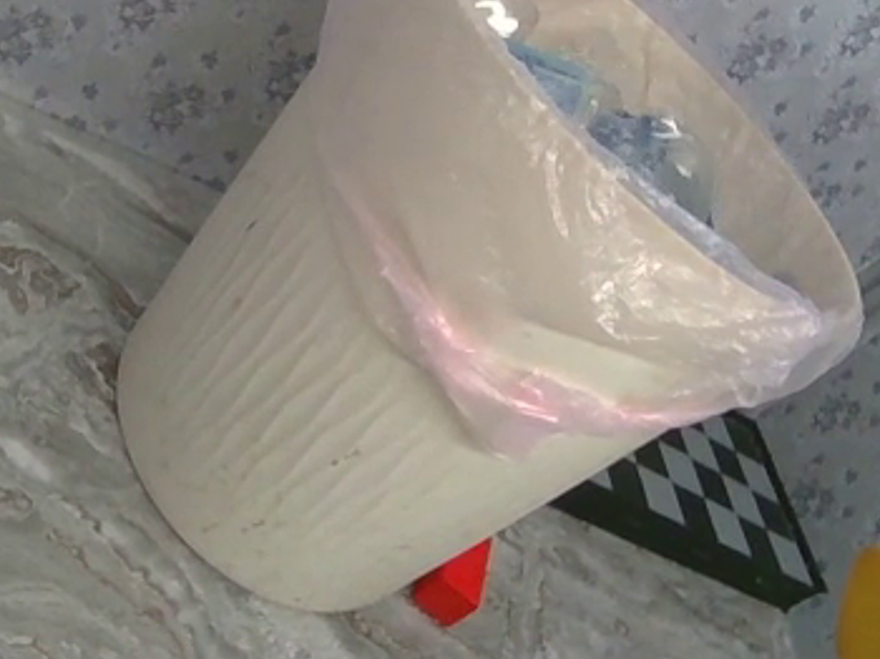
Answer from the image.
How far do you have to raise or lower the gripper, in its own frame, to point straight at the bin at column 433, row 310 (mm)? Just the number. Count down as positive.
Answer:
114
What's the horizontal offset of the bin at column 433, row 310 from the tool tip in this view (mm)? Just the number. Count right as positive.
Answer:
36
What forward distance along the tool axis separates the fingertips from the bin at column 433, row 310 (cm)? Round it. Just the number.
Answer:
26
